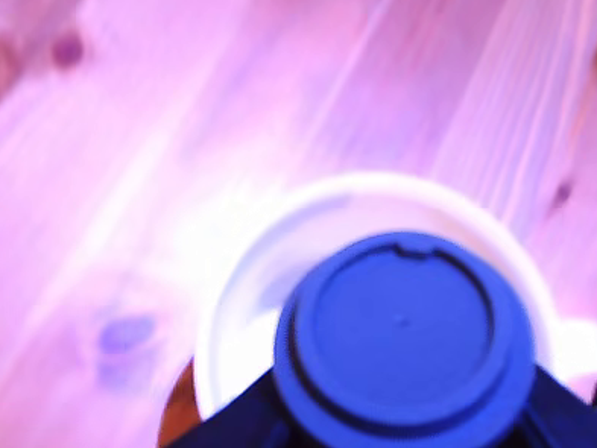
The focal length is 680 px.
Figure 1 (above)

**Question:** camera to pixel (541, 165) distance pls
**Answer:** I'd say 265 mm.

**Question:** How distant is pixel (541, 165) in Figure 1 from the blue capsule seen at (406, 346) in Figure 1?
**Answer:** It comes to 198 mm.

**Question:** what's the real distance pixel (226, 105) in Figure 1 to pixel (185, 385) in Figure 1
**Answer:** Roughly 99 mm.

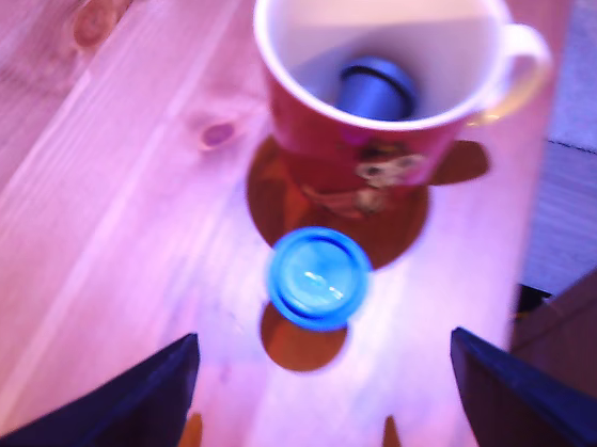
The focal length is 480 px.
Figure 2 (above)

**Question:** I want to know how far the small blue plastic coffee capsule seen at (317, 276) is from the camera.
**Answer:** 156 mm.

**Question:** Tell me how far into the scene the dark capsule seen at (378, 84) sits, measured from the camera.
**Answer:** The depth is 198 mm.

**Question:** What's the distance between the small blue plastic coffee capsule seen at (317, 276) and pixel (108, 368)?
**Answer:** About 92 mm apart.

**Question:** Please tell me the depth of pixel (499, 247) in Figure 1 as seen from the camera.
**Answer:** 162 mm from the camera.

